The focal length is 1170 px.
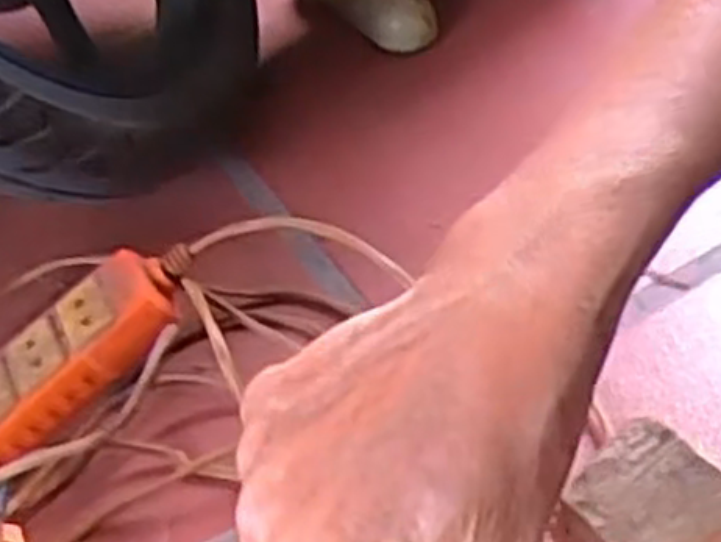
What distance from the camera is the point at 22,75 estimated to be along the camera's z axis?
2.210 ft

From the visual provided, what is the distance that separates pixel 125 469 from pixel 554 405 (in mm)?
492

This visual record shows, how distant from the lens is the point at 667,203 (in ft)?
0.95

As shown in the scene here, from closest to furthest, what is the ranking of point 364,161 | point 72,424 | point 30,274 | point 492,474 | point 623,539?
point 492,474
point 623,539
point 72,424
point 30,274
point 364,161

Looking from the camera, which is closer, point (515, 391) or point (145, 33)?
point (515, 391)

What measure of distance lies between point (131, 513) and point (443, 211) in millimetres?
347

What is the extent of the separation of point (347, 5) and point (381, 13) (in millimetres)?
30

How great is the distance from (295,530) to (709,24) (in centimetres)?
17.1

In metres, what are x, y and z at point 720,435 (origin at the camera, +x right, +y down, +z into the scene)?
(0.217, 0.099, 0.704)

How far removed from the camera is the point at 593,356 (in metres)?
0.28

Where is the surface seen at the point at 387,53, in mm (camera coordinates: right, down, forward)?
(23, -182, 980)

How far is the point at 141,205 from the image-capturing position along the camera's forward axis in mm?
838

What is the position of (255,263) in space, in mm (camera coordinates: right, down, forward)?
(-71, -5, 797)

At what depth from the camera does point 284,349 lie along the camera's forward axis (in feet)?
2.49

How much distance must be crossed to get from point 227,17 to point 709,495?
2.350 feet

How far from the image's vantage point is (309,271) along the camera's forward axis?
803mm

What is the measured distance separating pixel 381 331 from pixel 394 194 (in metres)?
0.62

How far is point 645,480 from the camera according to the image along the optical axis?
349 millimetres

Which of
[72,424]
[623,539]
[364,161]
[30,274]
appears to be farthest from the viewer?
[364,161]

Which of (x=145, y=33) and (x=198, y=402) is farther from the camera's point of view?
(x=145, y=33)

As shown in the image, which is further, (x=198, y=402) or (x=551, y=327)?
(x=198, y=402)

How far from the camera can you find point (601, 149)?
29.6 cm

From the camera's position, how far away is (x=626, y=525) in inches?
13.43
